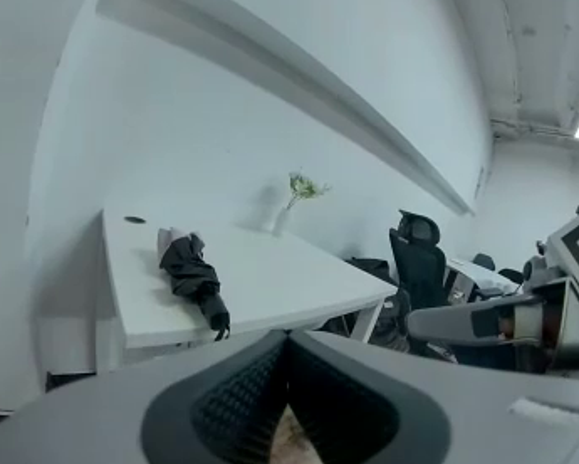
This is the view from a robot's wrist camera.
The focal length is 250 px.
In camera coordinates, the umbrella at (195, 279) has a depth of 0.38m.
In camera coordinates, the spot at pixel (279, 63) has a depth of 0.92m.
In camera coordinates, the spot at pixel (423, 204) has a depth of 2.43m.
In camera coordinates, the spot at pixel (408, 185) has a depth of 2.05m.
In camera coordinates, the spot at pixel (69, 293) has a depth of 0.69m.
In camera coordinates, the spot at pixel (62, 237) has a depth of 0.63m.
